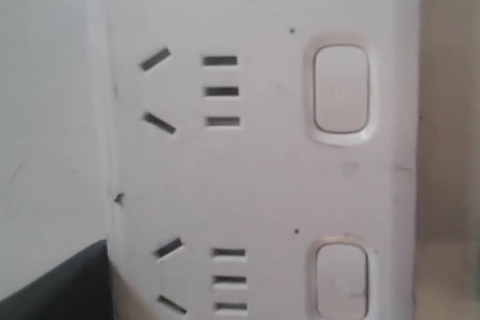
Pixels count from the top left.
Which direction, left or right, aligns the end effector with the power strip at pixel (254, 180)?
That's left.
